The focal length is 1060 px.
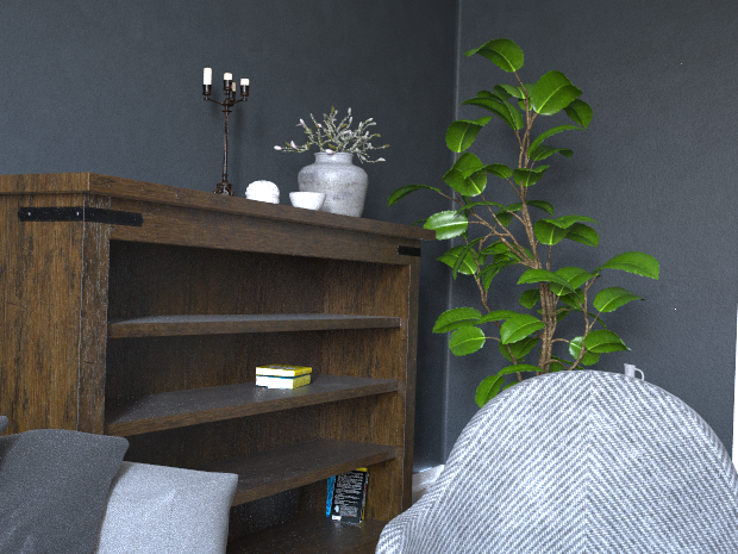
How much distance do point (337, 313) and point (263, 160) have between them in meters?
0.68

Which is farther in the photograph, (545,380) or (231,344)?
(231,344)

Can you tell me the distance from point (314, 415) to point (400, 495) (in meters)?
0.45

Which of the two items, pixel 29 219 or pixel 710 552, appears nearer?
pixel 710 552

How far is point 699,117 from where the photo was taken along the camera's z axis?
4815 mm

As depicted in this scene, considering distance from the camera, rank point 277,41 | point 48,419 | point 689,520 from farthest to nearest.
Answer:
1. point 277,41
2. point 48,419
3. point 689,520

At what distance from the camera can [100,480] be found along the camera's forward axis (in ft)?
5.90

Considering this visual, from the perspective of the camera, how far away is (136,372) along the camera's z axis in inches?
119

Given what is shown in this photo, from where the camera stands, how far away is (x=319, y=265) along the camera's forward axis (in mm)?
4003

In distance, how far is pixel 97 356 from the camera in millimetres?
2294

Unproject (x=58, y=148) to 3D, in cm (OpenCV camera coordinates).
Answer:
(-82, -34, 277)

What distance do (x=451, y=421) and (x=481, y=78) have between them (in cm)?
171

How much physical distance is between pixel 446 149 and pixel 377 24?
932 mm

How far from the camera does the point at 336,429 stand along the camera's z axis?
13.1 feet

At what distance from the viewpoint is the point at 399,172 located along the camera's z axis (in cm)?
475

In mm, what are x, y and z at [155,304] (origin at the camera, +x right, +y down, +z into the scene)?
(-632, 81, 3093)

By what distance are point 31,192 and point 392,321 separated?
1736 mm

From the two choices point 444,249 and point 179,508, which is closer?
point 179,508

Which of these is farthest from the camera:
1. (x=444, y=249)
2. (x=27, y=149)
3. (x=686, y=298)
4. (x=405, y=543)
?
(x=444, y=249)

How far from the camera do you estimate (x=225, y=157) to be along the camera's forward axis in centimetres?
325

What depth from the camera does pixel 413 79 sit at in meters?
4.86

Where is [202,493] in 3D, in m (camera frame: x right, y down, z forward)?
(-0.30, 0.39, 1.87)

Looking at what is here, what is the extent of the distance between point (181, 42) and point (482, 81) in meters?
2.32
